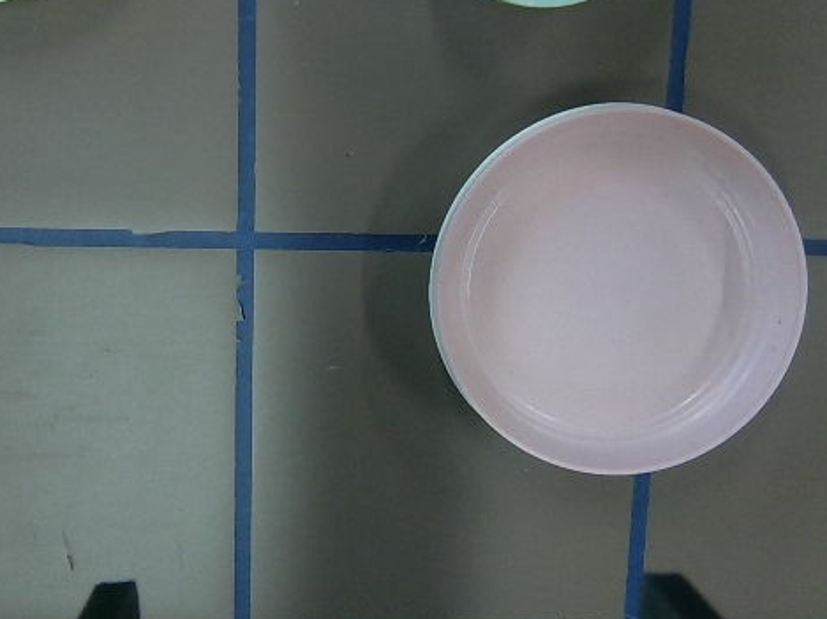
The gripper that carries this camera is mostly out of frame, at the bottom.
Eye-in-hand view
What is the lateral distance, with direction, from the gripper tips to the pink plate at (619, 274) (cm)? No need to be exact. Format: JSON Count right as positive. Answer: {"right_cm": 16}
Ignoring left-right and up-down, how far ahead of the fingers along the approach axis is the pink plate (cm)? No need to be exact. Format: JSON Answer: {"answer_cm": 32}
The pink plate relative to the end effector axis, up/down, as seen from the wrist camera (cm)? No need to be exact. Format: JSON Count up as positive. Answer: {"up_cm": 4}
